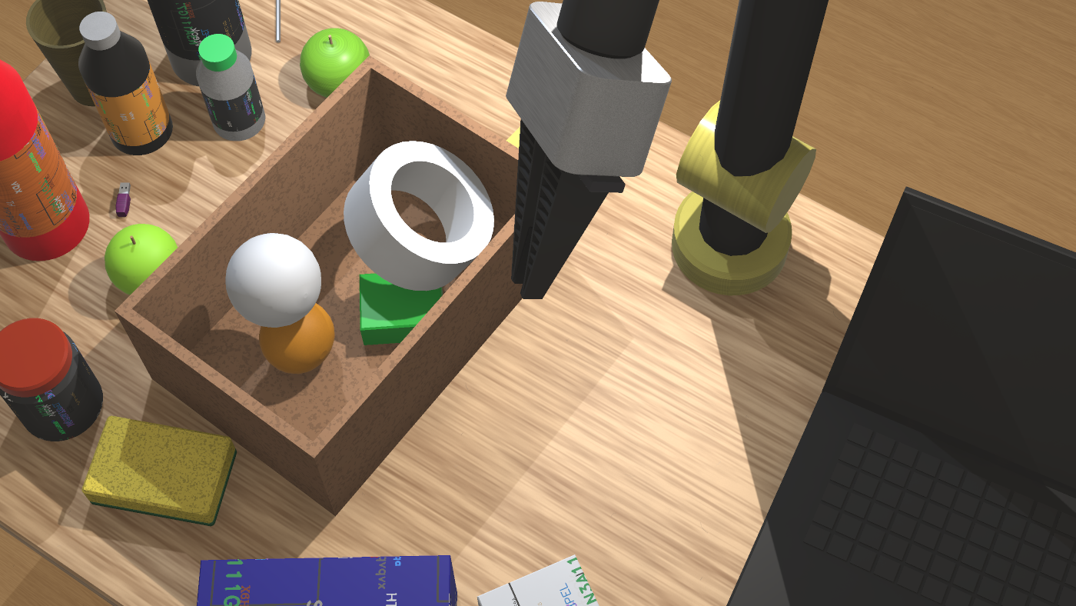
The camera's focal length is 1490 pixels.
The distance between the lens and the block at 390,309 is 123cm.
Relative to the camera, the ball at 273,280 sits at a depth of 113cm.
The camera is separated from the sponge at 160,471 by 117cm.
The distance between the lens and point 245,587 is 106cm.
Relative to the camera, the bottle at 229,89 sits at a depth of 128cm.
The distance between the camera and point 860,263 comes out to 128cm.
The picture puts point 371,61 at a depth of 124cm.
The picture puts point 909,574 at a depth of 114cm.
